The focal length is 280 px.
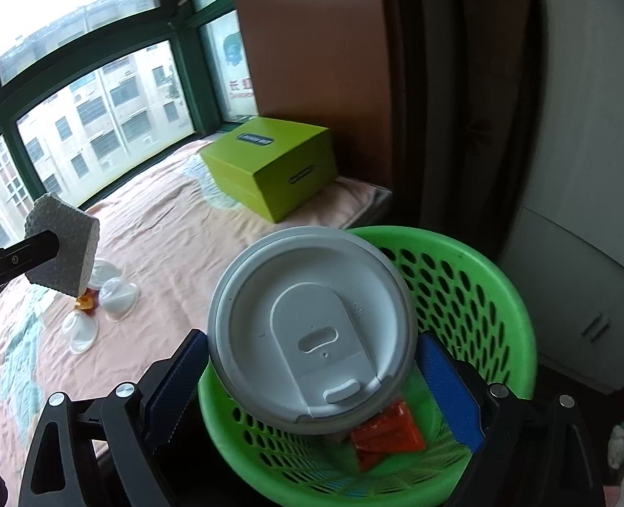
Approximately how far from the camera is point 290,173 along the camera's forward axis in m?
0.37

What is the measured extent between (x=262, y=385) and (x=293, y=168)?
0.32m

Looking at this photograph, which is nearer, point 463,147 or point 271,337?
point 271,337

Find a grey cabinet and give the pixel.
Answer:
(600, 192)

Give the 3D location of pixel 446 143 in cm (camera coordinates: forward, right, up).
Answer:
(54.1, 30.7, 25.2)

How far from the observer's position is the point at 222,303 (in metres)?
0.10

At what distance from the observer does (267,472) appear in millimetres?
132

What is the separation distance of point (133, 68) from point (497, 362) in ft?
3.49

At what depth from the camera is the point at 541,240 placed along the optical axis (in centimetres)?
44.5

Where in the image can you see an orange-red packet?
(386, 437)

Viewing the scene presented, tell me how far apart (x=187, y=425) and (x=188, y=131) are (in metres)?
0.92

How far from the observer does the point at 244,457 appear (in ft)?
0.46

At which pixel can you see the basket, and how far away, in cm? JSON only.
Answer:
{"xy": [466, 281], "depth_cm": 23.7}

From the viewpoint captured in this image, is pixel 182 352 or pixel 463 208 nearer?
pixel 182 352

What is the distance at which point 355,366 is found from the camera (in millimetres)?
97

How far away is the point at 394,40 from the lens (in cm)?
25.2

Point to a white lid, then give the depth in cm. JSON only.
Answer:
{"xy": [310, 326], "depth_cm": 10.2}

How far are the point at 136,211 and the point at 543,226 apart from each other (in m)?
0.89

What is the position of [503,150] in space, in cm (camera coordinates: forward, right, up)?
(48.6, 43.8, 23.8)

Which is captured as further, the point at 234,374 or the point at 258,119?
the point at 258,119

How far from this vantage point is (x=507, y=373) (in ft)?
0.50
